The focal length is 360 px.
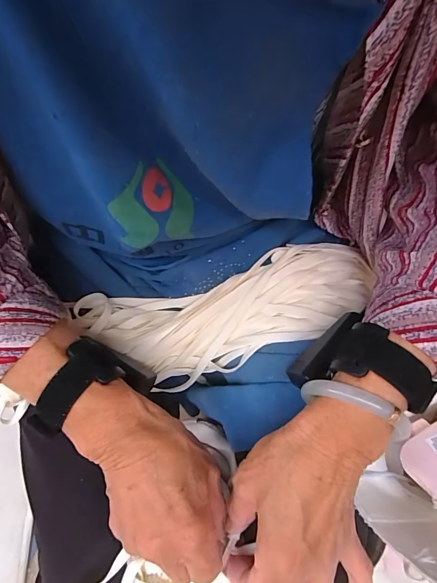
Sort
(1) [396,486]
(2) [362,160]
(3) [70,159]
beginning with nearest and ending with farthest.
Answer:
(3) [70,159] → (2) [362,160] → (1) [396,486]

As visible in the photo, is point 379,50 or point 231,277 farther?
point 231,277

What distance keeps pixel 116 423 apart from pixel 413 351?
18.1 cm

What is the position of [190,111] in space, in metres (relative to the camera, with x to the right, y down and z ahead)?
(-0.014, -0.086, 0.182)

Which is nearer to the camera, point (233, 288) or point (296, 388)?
point (296, 388)

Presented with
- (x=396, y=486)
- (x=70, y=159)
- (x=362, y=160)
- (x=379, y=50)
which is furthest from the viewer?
(x=396, y=486)

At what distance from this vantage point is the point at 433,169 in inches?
9.35

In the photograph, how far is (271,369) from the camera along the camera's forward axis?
297 mm

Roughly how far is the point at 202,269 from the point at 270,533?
0.202 m

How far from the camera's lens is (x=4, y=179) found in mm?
251

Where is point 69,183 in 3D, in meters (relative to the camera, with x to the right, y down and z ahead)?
(-0.089, -0.063, 0.220)

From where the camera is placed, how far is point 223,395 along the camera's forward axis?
1.011 ft

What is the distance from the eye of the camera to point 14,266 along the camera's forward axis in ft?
0.791

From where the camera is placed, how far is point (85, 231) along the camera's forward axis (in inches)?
10.61

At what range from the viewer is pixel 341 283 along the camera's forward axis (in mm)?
320

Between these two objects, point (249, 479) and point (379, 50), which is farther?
point (249, 479)

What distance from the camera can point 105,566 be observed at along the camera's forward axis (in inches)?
10.73

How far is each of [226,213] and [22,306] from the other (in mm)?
156

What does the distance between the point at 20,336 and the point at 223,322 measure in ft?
0.520

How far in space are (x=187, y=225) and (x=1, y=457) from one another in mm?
625

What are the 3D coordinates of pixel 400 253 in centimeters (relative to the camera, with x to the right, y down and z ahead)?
(11.8, -2.4, 23.8)

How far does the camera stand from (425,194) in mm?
253
